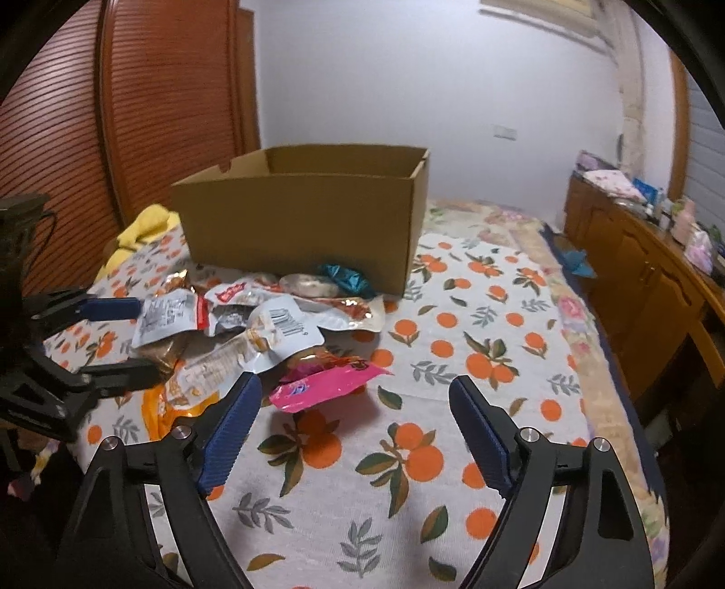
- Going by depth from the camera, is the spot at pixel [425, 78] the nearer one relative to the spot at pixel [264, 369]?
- no
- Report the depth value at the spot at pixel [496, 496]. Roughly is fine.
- 0.13 m
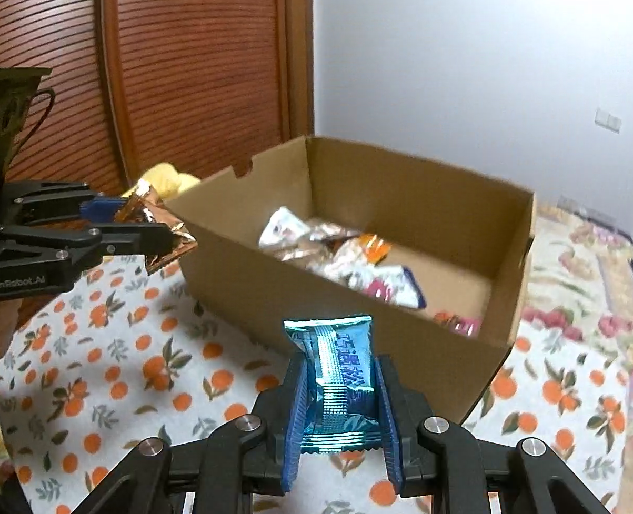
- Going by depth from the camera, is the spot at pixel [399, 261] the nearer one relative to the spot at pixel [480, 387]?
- no
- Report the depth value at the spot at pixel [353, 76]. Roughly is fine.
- 1.95 m
